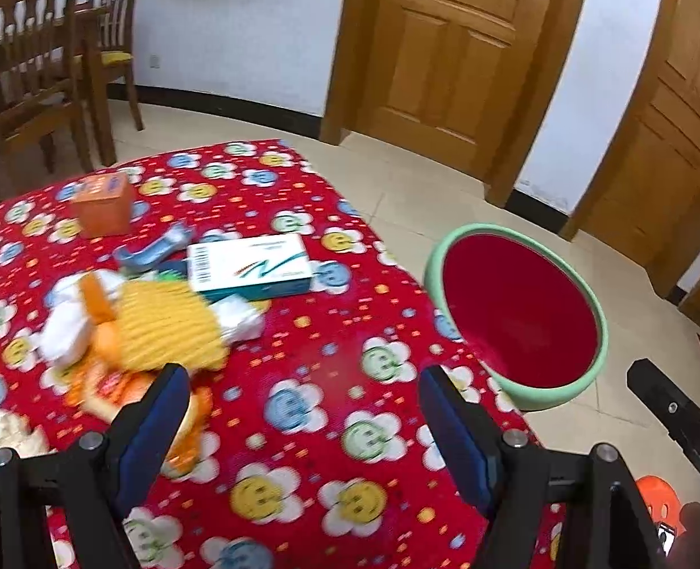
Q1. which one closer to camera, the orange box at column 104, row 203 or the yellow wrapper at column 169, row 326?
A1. yellow wrapper

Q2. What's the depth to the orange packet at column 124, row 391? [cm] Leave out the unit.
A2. 16.3

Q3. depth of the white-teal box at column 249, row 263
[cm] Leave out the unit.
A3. 24.9

